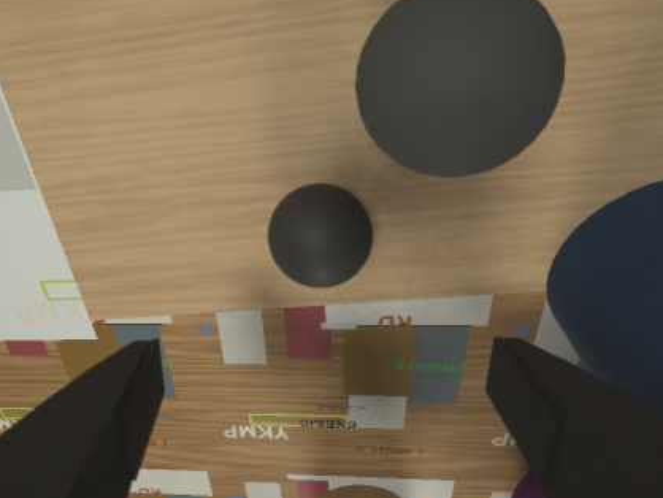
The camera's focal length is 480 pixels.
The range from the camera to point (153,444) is twenty-nine centimetres.
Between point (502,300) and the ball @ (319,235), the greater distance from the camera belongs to point (502,300).
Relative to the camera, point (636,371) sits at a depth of sixteen centimetres.
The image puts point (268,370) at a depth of twenty-five centimetres.
